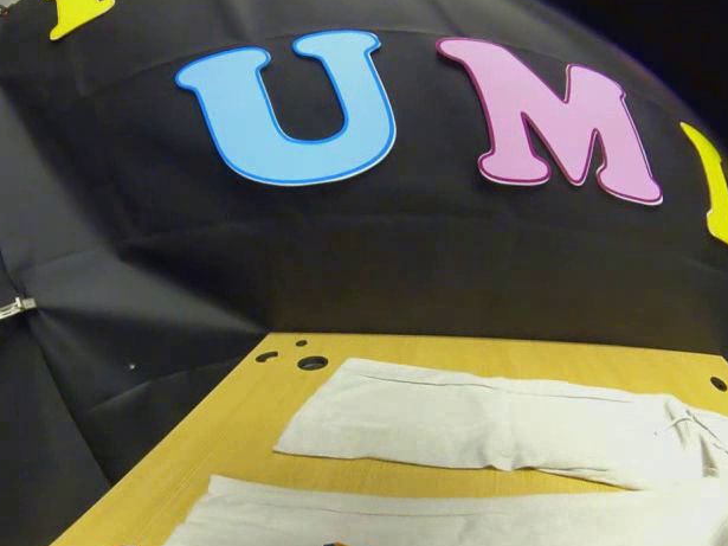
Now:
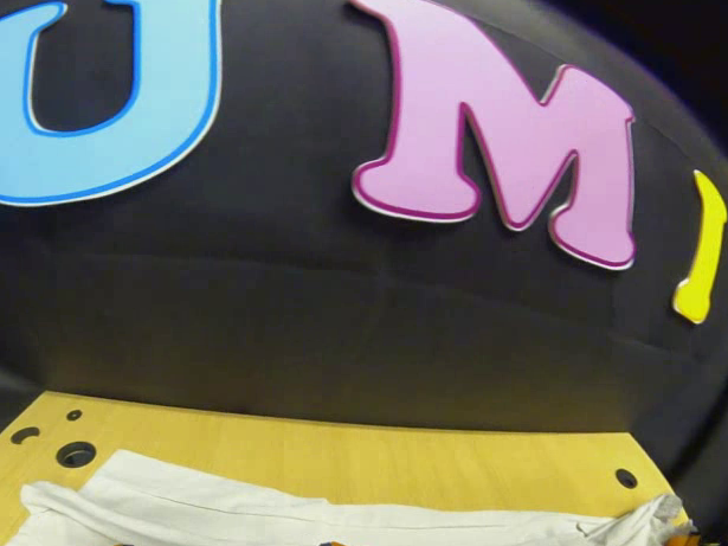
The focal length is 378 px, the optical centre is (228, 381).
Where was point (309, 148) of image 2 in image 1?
[451, 148]
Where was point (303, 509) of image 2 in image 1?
[489, 380]
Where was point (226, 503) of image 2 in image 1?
[433, 380]
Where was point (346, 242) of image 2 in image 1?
[482, 200]
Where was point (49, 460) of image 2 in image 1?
[291, 368]
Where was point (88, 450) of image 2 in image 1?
[321, 360]
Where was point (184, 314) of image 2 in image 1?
[393, 255]
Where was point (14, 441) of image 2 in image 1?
[259, 360]
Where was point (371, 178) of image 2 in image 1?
[487, 162]
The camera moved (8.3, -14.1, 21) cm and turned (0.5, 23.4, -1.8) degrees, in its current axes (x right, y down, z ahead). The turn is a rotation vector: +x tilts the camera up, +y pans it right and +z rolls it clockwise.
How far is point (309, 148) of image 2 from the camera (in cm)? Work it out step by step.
Match in image 1: (451, 148)
Lens distortion: too large to triangulate
Depth ≈ 24.4 cm
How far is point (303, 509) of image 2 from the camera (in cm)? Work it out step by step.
Match in image 1: (489, 380)
Lens distortion: too large to triangulate
Depth ≈ 38.0 cm
